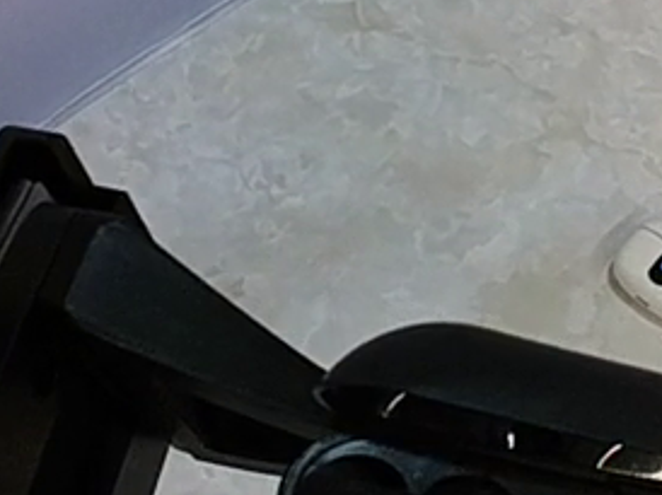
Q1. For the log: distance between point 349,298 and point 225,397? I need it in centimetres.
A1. 31.2 cm

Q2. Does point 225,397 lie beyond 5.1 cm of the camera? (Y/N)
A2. Y

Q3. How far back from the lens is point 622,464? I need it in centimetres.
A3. 10.4 cm

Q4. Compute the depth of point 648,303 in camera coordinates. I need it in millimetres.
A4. 391 mm

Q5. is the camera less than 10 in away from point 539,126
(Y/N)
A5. N

